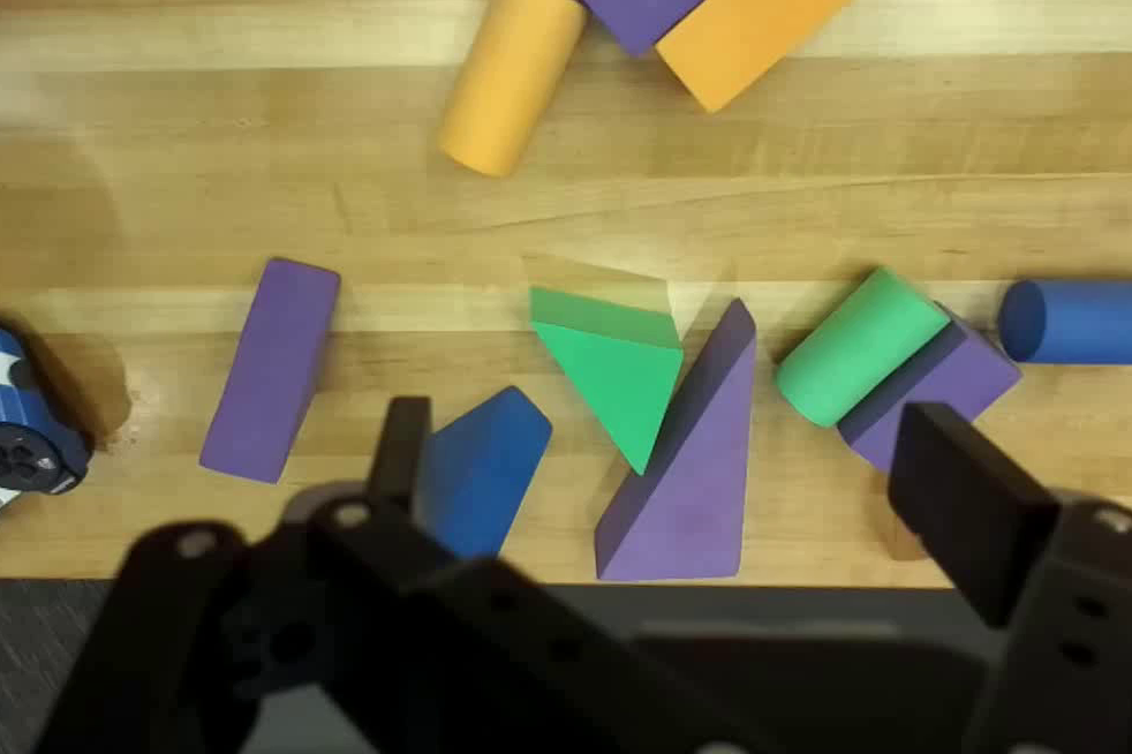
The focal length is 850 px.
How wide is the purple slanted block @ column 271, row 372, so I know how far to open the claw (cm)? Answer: 4.0
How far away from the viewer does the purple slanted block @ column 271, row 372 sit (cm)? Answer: 39.5
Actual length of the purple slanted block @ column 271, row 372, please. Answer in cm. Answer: 10.5
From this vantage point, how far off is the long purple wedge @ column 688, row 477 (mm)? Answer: 419
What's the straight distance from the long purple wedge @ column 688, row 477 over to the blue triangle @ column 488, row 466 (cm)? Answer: 10.0
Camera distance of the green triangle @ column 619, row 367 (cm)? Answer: 39.3
